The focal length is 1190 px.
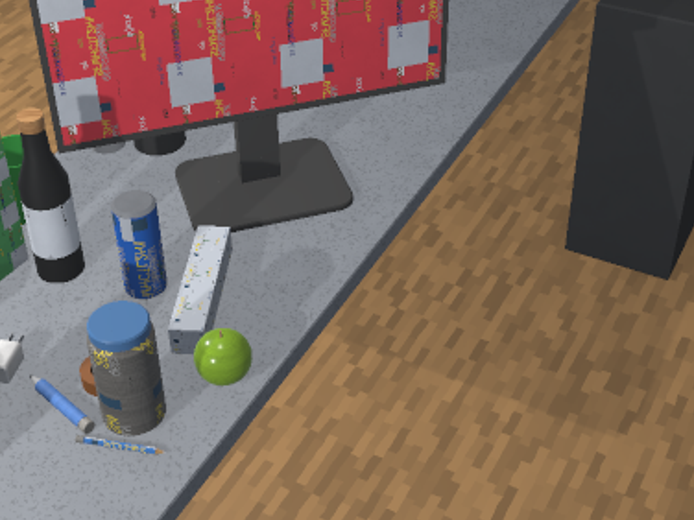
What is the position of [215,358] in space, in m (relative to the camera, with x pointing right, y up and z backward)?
(-0.144, -0.108, -1.303)

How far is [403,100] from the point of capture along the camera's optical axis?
1.79m

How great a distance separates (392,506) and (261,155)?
808mm

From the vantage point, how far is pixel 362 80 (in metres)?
1.56

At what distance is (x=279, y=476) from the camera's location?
218.3 cm

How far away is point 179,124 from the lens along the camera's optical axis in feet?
4.97

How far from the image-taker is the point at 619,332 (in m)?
2.46

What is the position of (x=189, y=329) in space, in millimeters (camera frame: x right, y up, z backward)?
(-180, -79, -1356)

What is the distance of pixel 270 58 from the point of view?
149.6 cm

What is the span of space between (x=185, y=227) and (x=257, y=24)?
0.29 m

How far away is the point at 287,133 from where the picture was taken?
1.73 m

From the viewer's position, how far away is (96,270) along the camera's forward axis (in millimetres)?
1497

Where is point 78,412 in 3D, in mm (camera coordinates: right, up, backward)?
(-291, -165, -1293)

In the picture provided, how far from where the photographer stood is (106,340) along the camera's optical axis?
47.08 inches
